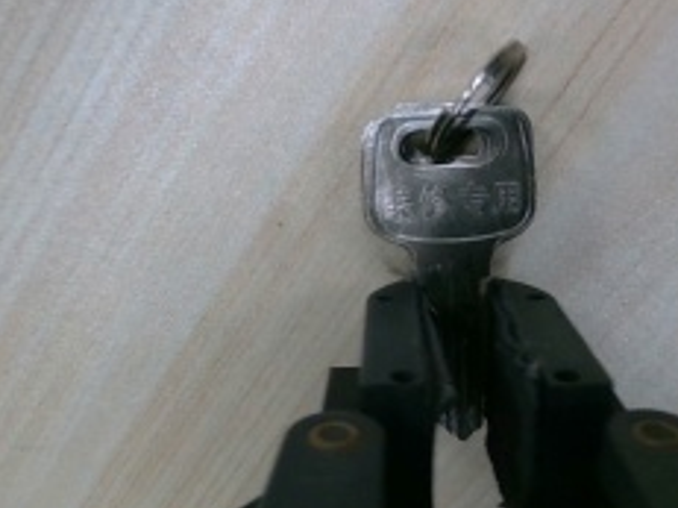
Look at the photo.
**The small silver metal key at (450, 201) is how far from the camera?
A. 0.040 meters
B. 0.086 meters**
B.

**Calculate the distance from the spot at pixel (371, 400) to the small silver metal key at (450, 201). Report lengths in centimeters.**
3.0 centimeters

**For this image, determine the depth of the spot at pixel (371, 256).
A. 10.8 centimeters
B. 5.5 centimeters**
A.

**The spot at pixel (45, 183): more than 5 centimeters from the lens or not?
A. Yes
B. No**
A.

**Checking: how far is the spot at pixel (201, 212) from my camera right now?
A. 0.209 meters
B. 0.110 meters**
B.

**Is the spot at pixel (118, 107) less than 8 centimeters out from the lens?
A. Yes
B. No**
B.

